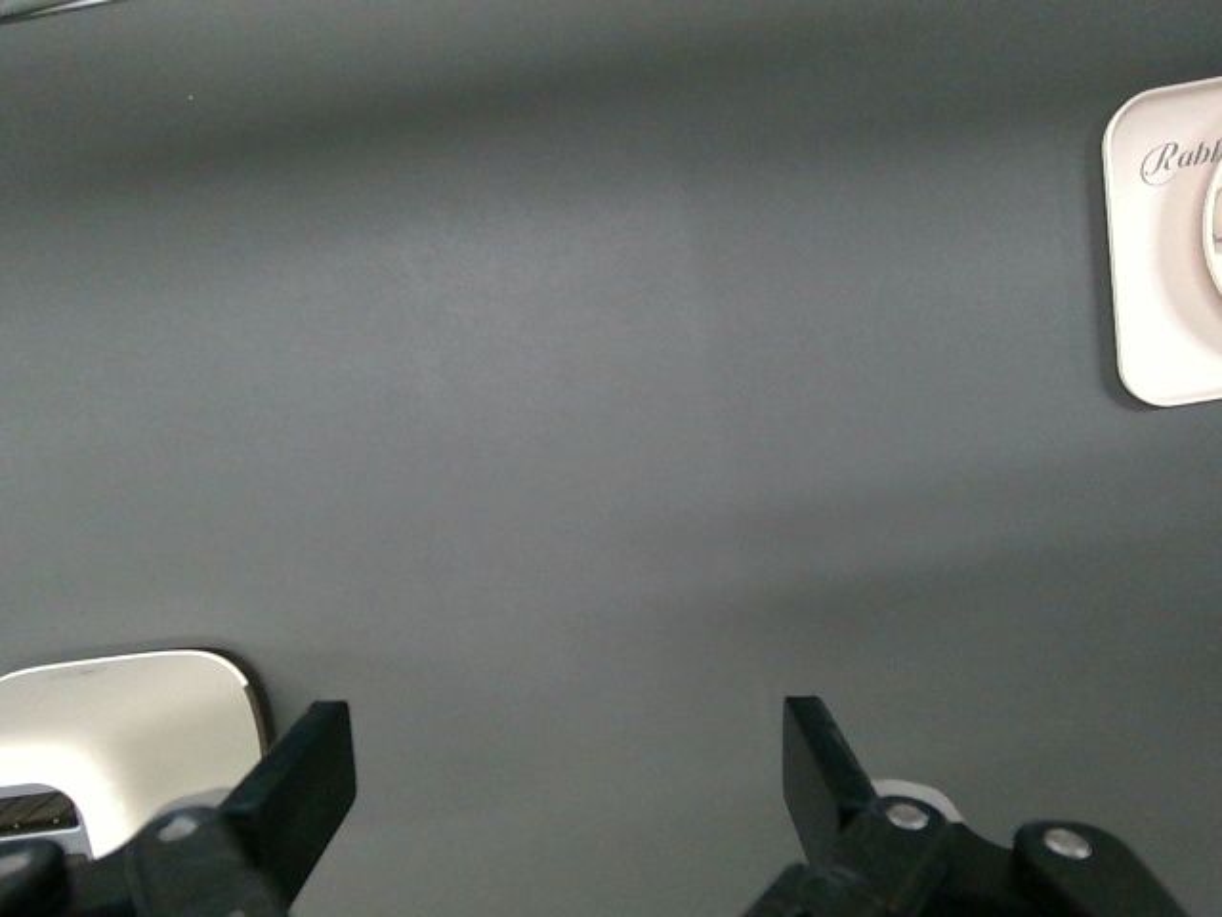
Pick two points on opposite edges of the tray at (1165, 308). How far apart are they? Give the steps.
Physical span ≈ 22.3 cm
Opposite edges: (1161, 88), (1161, 405)
Span in pixels = 405 − 88 = 317 px
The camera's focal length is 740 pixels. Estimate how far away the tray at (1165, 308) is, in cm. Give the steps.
Distance from the camera = focal length × physical span ÷ span in pixels = 740 × 22.3 ÷ 317 = 52.1 cm
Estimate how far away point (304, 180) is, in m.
0.549
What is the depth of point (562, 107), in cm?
53.5
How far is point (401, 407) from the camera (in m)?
0.570
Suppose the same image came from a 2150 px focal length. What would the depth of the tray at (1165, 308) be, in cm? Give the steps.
Distance from the camera = focal length × physical span ÷ span in pixels = 2150 × 22.3 ÷ 317 = 151.2 cm
